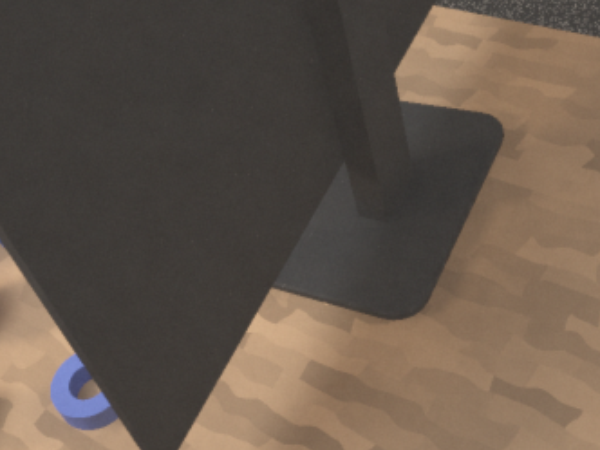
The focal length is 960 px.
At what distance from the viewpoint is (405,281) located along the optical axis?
0.739 metres

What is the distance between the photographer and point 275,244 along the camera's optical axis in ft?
2.202

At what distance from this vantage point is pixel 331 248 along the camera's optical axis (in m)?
0.774

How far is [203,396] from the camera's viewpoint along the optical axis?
24.55 inches

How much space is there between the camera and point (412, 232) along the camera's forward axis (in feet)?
2.521

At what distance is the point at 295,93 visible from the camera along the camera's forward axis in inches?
25.61

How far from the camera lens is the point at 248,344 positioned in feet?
2.435

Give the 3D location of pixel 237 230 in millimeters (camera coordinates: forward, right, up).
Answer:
(618, -40, -4)

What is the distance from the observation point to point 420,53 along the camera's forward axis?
92.1 cm

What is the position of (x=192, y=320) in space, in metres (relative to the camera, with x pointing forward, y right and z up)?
(0.591, -0.066, -0.059)

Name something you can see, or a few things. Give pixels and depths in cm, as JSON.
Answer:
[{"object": "monitor", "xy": [194, 53], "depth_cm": 53.1}]
